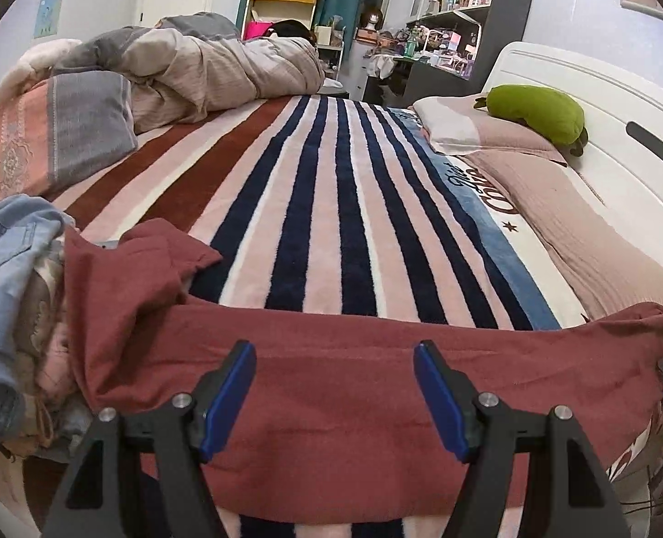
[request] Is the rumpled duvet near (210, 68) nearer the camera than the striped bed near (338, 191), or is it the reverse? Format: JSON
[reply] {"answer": "striped bed"}
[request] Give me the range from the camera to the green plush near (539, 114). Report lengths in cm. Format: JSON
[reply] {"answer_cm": 58.7}
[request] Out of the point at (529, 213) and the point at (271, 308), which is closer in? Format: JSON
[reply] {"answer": "point at (271, 308)"}
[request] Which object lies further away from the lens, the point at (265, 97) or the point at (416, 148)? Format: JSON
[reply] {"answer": "point at (265, 97)"}
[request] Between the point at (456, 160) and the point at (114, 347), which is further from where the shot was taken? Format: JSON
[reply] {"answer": "point at (456, 160)"}
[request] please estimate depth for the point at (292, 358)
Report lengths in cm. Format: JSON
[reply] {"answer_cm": 18.6}
